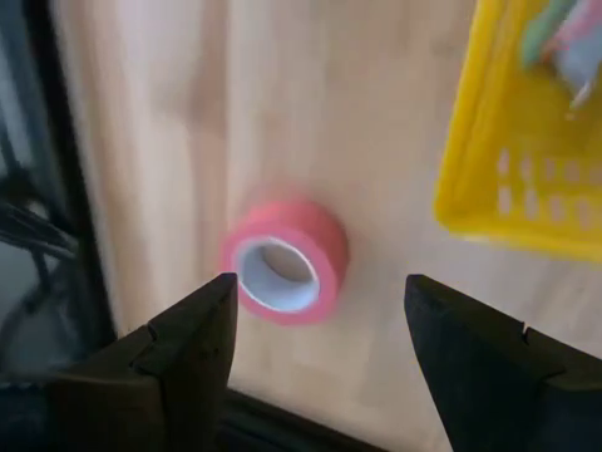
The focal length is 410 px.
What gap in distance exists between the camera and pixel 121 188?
0.763 feet

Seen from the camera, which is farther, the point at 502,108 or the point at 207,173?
the point at 207,173

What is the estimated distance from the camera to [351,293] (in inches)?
8.37

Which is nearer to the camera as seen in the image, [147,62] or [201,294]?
[201,294]

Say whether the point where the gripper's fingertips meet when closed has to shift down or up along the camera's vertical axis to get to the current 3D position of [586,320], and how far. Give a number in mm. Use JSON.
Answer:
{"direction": "down", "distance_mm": 21}

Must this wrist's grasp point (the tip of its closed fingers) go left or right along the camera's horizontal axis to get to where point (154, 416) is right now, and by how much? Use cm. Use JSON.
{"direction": "left", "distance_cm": 2.8}

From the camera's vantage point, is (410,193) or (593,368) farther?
(410,193)

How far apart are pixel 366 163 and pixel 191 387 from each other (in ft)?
0.43

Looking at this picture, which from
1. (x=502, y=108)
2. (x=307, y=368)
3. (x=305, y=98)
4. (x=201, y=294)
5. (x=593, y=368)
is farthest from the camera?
(x=307, y=368)

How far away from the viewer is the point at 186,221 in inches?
8.97

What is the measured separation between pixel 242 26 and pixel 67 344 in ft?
0.94

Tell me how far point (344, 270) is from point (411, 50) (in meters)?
0.10

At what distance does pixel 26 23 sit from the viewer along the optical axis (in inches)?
7.39

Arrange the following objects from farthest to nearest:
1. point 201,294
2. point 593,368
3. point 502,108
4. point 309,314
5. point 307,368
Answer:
point 307,368
point 309,314
point 502,108
point 201,294
point 593,368

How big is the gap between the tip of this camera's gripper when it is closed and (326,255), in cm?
7.0

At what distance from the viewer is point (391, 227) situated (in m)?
0.19

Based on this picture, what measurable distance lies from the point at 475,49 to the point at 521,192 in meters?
0.05

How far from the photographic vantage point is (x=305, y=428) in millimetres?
273

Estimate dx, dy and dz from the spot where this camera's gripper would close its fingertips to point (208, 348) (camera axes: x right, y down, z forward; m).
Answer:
(-0.025, 0.004, -0.032)

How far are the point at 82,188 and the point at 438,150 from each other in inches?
7.93

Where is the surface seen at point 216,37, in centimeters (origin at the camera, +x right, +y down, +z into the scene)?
(-3.6, -8.1, 17.3)

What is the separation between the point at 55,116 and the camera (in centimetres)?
21.3

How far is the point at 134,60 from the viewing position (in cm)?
19.1

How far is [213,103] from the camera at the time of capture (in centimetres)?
18.8

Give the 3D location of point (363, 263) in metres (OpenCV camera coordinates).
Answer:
(0.031, 0.018, 0.202)

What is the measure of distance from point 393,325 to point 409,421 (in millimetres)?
73

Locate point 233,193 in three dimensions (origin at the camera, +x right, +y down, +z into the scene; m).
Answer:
(-0.035, -0.016, 0.208)
